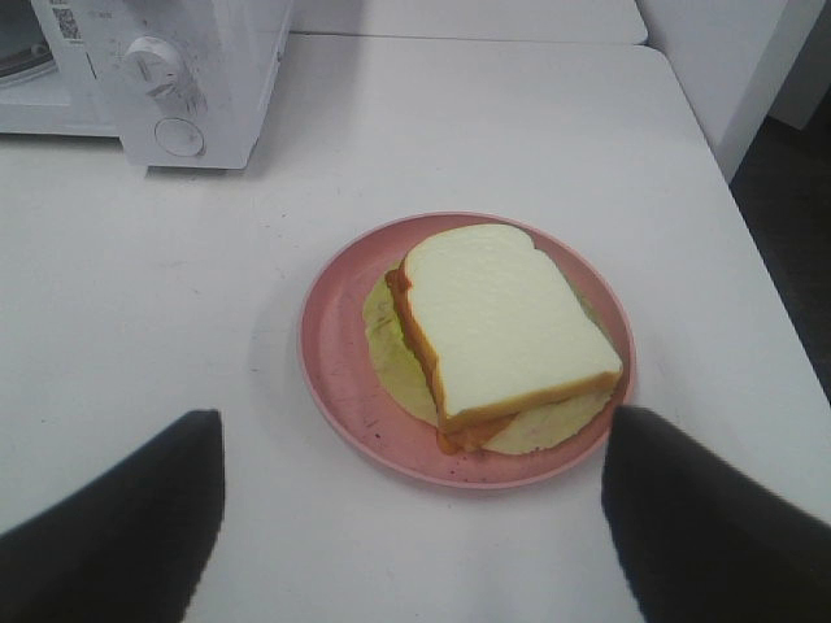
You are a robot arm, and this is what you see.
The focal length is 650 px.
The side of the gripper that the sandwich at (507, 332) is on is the right.
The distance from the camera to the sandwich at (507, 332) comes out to 375 millimeters.
